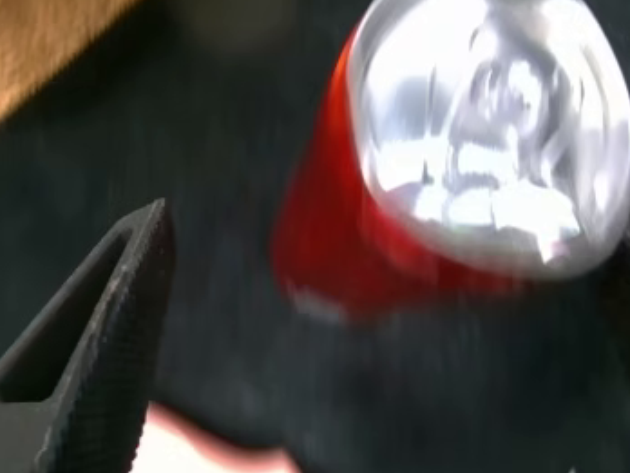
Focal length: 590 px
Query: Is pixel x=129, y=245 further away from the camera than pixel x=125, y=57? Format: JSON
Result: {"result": false}
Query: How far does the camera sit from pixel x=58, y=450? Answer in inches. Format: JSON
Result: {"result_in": 2.9}
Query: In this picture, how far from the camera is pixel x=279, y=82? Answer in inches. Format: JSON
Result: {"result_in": 9.9}
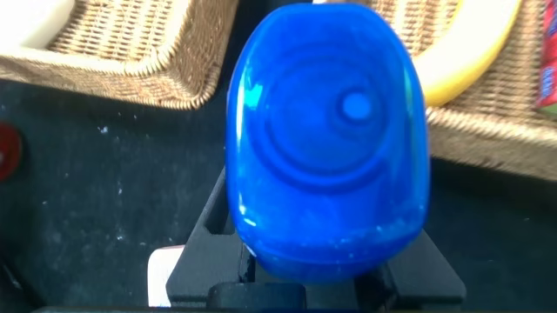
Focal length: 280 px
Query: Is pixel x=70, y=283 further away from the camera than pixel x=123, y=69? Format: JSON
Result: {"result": true}
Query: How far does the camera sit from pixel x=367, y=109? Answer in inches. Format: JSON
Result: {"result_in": 2.5}
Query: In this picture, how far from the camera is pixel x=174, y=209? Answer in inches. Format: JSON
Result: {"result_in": 8.6}
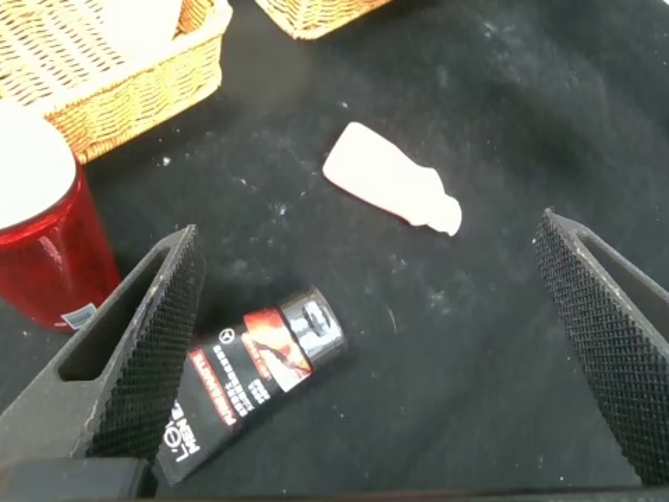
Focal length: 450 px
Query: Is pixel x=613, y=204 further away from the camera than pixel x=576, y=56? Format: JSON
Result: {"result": false}
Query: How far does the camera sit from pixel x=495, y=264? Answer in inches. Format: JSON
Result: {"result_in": 14.9}
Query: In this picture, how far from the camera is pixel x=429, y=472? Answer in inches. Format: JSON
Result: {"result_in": 11.7}
